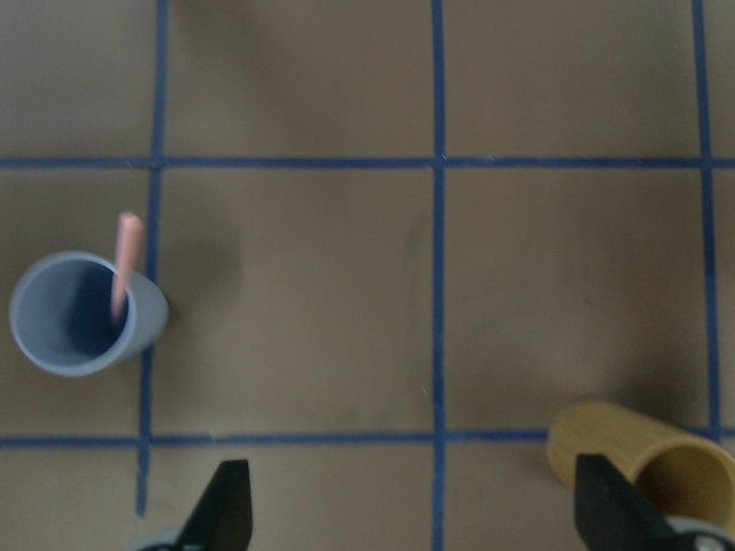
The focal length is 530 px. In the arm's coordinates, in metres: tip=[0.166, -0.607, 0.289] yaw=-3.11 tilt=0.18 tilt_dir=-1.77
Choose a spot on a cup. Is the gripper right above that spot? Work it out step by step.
Cup: pixel (64, 332)
Spot straight below the gripper: (372, 365)
Gap right in the picture ≈ -0.229 m
Gap up in the picture ≈ 0.036 m
Picture right, in the arm's axes = (cos(yaw), sin(yaw)) = (cos(-3.11), sin(-3.11)) = (-1.000, -0.032)
Picture up, in the arm's axes = (-sin(yaw), cos(yaw)) = (0.032, -1.000)
Move = gap right × picture right + gap up × picture up = -0.229 × (-1.000, -0.032) + 0.036 × (0.032, -1.000) = (0.230, -0.029) m
New position = tip + move = (0.166, -0.607) + (0.230, -0.029) = (0.396, -0.636) m
Distance to move = √(0.230² + (-0.029)²) = 0.232 m
Lined up (within 0.02 m)? 0.232 ≥ 0.02, so no
